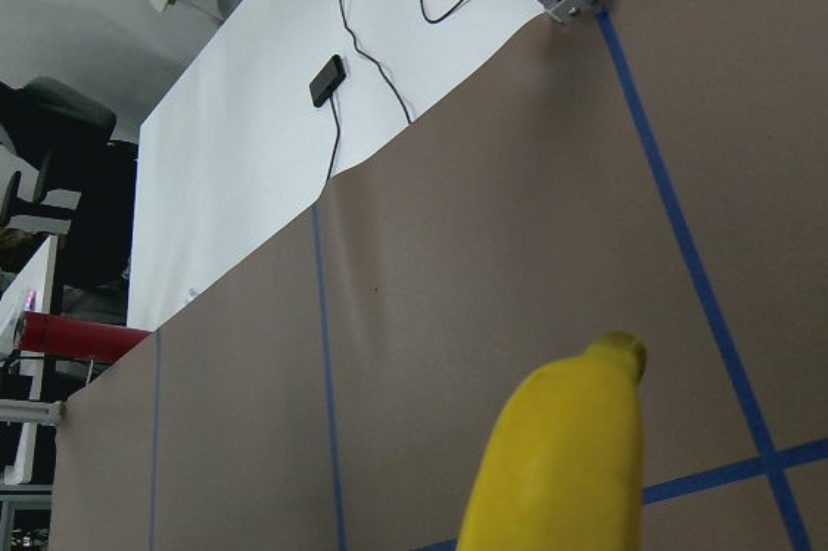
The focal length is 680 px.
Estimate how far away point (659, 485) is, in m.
0.43
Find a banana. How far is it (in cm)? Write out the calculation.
Location: (548, 539)
Opposite edges: (478, 476), (640, 482)
Size in the image = √((640 − 478)² + (482 − 476)²) = 162 px
Actual size ≈ 3.5 cm
Distance = focal length × actual size ÷ size in the image = 680 × 3.5 ÷ 162 = 14.7 cm
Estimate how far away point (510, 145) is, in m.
0.58
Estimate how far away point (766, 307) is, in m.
0.41
